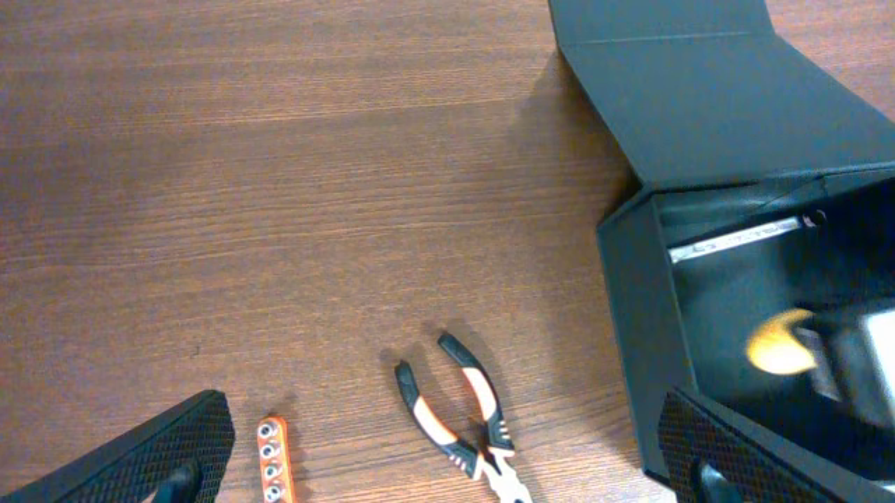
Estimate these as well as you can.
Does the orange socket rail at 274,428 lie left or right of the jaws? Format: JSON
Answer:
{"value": "left"}
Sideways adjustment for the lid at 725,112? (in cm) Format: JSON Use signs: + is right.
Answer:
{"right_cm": 20.3}
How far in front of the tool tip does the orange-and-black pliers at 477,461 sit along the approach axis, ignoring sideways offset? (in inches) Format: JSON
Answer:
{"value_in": 5.3}
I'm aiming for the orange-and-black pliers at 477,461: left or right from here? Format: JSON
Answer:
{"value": "right"}
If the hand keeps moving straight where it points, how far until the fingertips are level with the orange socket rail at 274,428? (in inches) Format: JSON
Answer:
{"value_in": 5.7}
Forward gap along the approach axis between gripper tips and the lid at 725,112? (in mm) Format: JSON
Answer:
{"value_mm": 273}
